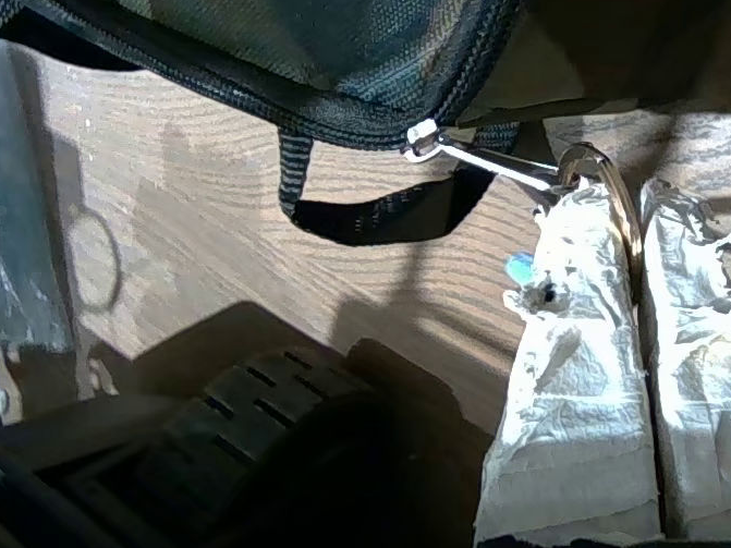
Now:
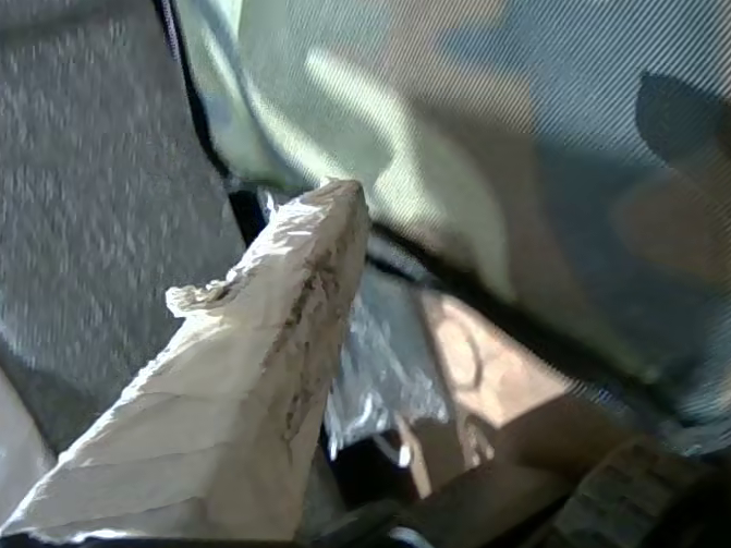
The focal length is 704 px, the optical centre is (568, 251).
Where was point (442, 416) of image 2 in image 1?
[58, 345]
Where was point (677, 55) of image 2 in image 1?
out of view
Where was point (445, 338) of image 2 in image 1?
[79, 241]
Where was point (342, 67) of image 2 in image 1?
out of view
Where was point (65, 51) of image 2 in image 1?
out of view
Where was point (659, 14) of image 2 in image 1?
out of view
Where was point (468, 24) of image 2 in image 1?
out of view
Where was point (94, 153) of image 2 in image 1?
out of view
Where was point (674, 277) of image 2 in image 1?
out of view
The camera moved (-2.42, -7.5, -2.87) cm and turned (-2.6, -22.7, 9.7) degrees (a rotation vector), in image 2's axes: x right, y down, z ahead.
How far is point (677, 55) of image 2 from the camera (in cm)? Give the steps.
In image 1: out of view, so can't triangulate
Estimated depth ≈ 14.6 cm
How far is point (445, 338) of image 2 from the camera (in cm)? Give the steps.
In image 1: (79, 241)
Lens distortion: small
Corrected for the turn = (79, 241) rotated by (2.6, 22.7, -9.7) degrees = (418, 261)
Parallax in y = 261 - 338 = -77 px
Pixels from centre = 261 - 251 = 10 px
Depth = (focal length * move down - pixels from centre * move ahead) / parallax = (704 * (-7.5) - 10 * (-2.87)) / (-77) = (-5280 - (-28.7)) / (-77) = -5251.3 / (-77) = 68.2 cm
